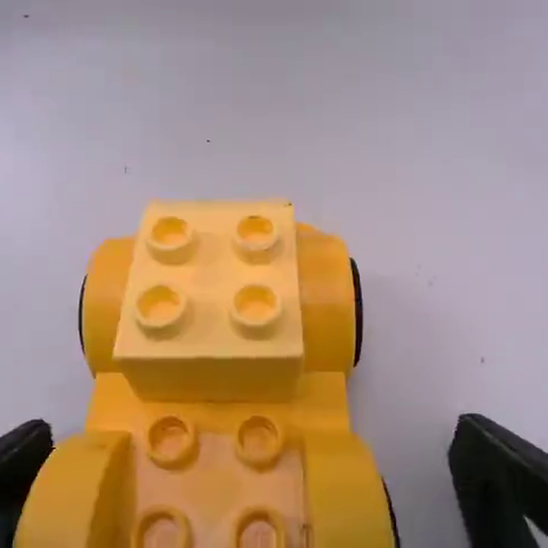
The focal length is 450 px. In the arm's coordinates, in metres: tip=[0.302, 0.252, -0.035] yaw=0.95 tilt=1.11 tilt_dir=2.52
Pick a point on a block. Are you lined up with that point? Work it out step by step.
Block: at (210, 325)
Where the gripper would land if lowered vertically: (254, 443)
Error right in the picture ≈ -0.007 m
Error up in the picture ≈ 0.010 m
Picture right, in the arm's axes = (cos(yaw), sin(yaw)) = (cos(0.95), sin(0.95)) = (0.582, 0.813)
Picture up, in the arm's axes = (-sin(yaw), cos(yaw)) = (-0.813, 0.582)
Move = error right × picture right + error up × picture up = -0.007 × (0.582, 0.813) + 0.010 × (-0.813, 0.582) = (-0.012, 0.000) m
Target = tip + move = (0.302, 0.252) + (-0.012, 0.000) = (0.290, 0.252) m
Length of the move = √((-0.012)² + 0.000²) = 0.012 m
Lined up (within 0.02 m)? 0.012 < 0.02, so yes
